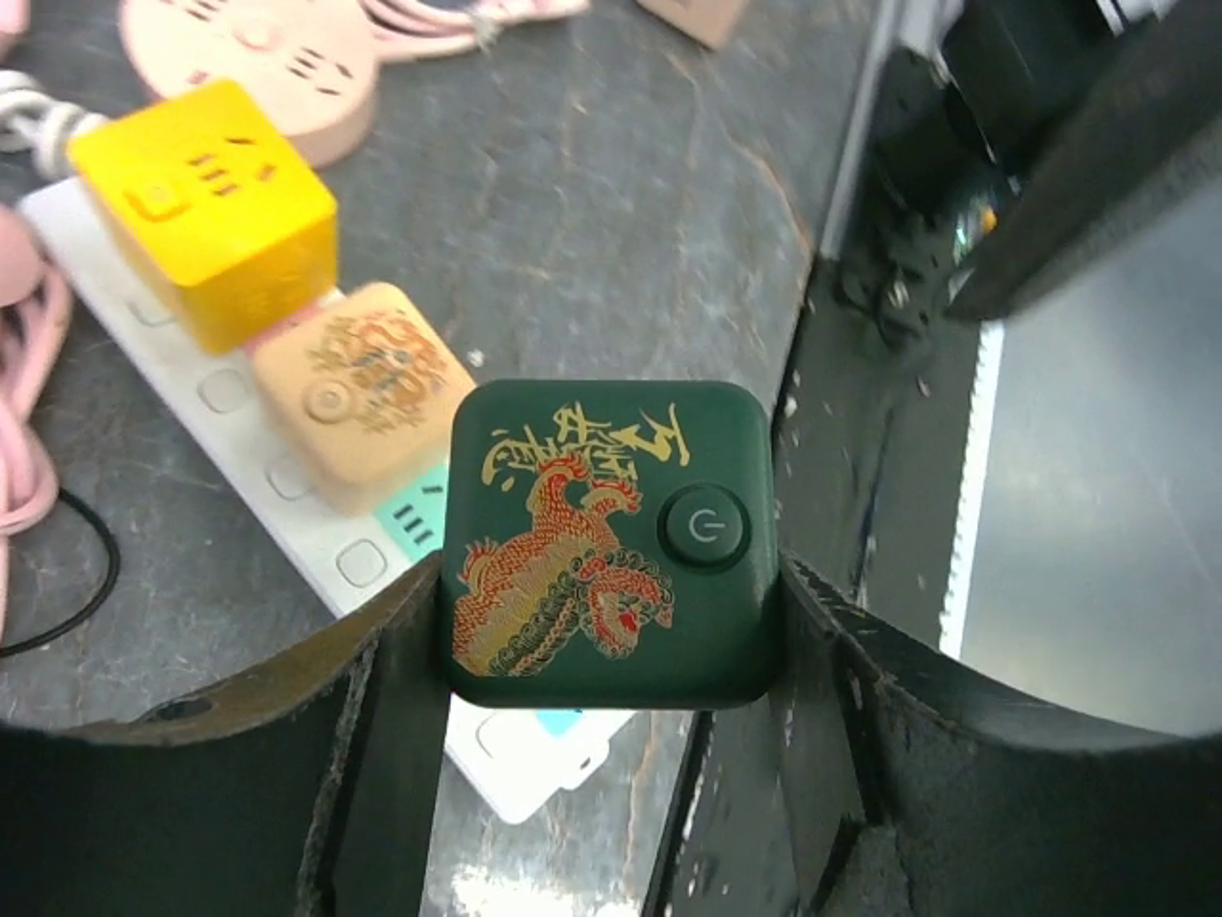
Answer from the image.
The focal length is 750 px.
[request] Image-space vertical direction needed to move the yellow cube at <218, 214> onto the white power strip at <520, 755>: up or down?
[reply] down
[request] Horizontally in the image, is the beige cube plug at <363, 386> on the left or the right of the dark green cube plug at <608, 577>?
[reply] left
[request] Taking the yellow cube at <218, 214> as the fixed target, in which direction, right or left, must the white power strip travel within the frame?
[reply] left
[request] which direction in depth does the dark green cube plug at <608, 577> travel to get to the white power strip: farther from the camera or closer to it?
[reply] farther
